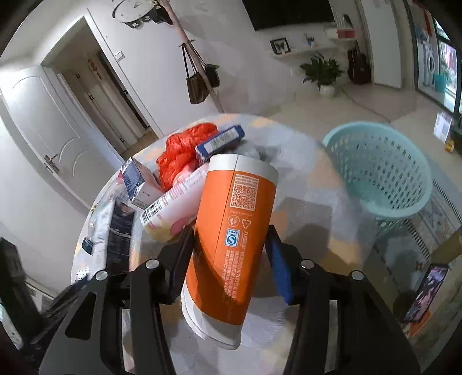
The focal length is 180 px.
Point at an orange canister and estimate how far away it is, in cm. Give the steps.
Pixel: (239, 189)
Edges: (196, 243), (260, 257)
Size in the image = √((260 − 196)² + (257 − 243)²) = 66 px
Physical size ≈ 3.7 cm
Distance from the camera = focal length × physical size ÷ size in the image = 180 × 3.7 ÷ 66 = 10.1 cm
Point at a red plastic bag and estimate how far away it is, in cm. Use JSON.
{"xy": [180, 145], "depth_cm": 27.6}
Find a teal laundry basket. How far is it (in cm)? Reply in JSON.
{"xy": [382, 168], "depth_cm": 35.3}
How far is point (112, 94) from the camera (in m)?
2.259
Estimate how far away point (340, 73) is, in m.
1.323
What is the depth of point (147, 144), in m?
2.553
